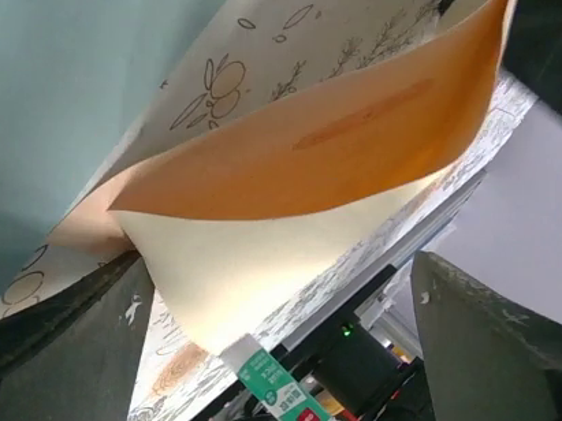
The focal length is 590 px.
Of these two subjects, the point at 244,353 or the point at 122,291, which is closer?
the point at 122,291

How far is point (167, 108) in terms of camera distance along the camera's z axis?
0.382ft

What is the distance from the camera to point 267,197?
0.125 metres

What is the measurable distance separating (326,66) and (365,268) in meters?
0.332

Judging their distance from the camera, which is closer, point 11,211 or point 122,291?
point 11,211

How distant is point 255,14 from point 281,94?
3.6 cm

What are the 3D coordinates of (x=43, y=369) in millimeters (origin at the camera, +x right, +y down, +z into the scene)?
(-34, 22, 84)

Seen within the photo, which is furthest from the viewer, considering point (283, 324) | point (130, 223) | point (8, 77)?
point (283, 324)

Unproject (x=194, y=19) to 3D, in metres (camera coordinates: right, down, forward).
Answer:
(-0.015, -0.034, 0.103)

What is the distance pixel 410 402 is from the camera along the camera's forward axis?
0.474 metres

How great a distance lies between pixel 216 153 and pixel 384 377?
1.334 feet

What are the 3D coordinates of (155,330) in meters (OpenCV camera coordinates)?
(-0.042, 0.040, 0.200)

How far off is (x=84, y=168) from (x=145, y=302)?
0.045m

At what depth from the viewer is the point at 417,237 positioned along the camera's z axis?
0.604m

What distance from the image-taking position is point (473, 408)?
100 mm

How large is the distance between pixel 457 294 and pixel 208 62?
2.59 inches

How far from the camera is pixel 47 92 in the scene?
0.089 m

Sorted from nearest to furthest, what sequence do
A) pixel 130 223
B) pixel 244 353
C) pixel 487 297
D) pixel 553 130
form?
pixel 487 297 → pixel 130 223 → pixel 244 353 → pixel 553 130

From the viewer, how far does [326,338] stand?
49.3 cm

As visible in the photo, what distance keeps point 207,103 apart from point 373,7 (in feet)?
0.195

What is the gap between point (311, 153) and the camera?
127mm

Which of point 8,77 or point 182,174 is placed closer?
point 8,77

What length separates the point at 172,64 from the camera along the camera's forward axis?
0.108 metres
